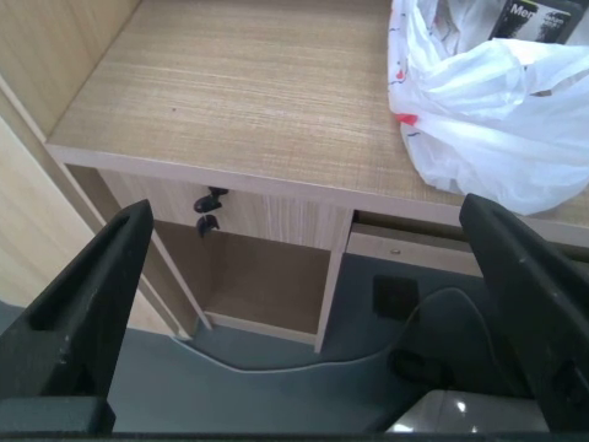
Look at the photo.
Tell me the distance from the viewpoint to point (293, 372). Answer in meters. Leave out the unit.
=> 0.912
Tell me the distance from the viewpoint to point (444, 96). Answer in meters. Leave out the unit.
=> 0.267
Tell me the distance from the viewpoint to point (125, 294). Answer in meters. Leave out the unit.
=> 0.103
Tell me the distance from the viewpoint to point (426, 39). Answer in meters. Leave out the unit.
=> 0.313
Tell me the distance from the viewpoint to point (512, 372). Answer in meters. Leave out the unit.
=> 0.923
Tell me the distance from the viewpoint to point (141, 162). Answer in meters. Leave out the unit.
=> 0.365
